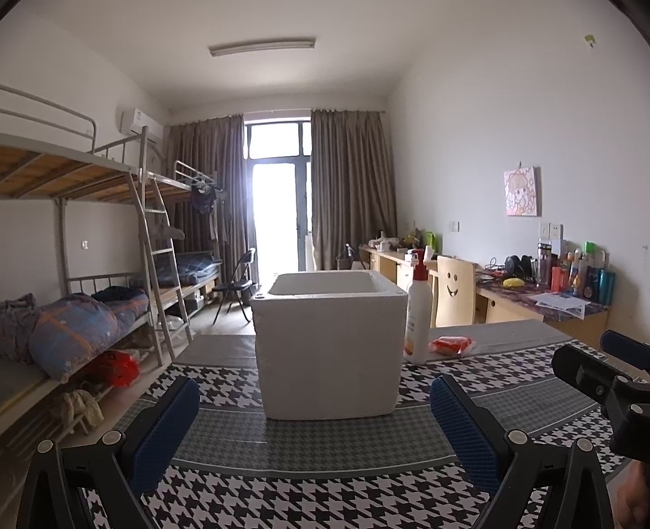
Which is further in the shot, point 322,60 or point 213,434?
point 322,60

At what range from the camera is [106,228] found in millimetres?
2053

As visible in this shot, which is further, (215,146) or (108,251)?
(215,146)

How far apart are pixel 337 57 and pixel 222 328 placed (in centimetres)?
303.6

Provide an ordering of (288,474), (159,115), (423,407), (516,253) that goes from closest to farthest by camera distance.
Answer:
(288,474) < (423,407) < (516,253) < (159,115)

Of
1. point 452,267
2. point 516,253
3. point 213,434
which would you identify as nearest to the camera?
point 213,434

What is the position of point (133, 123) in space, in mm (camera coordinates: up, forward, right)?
(1544, 2123, -1940)

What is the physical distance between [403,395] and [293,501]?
7.95 inches

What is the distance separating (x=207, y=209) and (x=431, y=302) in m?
2.596

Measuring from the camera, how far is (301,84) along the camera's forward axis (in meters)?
2.970

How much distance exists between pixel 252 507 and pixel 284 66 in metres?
3.428

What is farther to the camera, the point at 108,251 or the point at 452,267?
the point at 108,251

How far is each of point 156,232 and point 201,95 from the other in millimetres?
2350

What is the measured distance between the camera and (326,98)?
3.246m

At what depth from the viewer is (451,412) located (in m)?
0.081

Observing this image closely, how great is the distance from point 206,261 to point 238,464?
307.3 cm

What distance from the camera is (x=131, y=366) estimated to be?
1234 millimetres

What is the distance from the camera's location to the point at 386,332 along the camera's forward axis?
0.263 m

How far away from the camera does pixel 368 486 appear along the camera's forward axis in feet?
0.583

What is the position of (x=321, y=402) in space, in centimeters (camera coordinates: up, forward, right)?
(-14.5, 26.9, -0.3)

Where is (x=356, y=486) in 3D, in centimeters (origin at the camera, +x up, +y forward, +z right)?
(-18.3, 17.7, 2.9)

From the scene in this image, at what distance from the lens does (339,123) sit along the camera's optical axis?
3292 mm

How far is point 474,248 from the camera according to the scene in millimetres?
1748
